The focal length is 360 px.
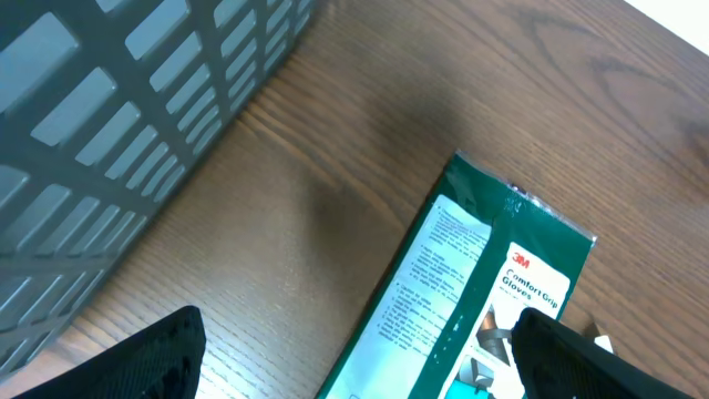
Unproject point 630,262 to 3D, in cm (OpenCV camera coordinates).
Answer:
(24.4, 5.5, 31.6)

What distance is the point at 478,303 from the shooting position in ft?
0.88

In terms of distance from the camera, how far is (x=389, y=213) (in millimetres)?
289

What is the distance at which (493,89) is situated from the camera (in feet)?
1.09

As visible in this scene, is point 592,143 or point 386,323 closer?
point 386,323

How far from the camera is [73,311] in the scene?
0.21 meters

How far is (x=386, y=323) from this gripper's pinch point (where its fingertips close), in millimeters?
169

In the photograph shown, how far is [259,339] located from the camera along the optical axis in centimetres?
25.3

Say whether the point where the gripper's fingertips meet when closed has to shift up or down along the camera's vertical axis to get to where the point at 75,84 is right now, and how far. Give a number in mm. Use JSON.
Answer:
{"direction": "up", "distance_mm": 66}

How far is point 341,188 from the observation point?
28.7 cm

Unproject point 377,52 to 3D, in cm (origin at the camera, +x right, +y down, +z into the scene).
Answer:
(1.9, -13.2, 32.1)

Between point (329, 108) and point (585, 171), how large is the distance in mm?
241

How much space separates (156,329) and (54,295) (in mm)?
135

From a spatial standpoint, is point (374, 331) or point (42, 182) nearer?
point (42, 182)

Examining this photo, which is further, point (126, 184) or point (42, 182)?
point (126, 184)

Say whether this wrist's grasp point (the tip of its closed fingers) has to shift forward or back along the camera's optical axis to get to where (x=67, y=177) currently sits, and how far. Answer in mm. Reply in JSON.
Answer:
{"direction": "forward", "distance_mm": 25}

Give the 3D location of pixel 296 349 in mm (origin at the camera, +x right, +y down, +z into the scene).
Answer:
(-43, 106, 255)

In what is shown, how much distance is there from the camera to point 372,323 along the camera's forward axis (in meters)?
0.25

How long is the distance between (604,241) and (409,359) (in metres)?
0.21

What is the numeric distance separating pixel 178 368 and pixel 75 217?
0.10 meters

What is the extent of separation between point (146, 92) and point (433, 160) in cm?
22.5

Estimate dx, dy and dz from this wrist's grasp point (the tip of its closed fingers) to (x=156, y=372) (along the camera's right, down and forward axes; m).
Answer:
(-0.041, 0.002, -0.021)

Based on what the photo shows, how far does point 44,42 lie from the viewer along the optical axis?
8.5 cm

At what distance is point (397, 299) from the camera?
0.26 meters

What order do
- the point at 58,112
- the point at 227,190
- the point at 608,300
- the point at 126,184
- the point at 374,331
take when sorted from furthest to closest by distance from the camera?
the point at 608,300
the point at 227,190
the point at 374,331
the point at 126,184
the point at 58,112

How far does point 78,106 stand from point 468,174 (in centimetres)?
26.7

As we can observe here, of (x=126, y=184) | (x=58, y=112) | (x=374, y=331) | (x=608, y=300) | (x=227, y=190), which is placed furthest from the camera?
(x=608, y=300)
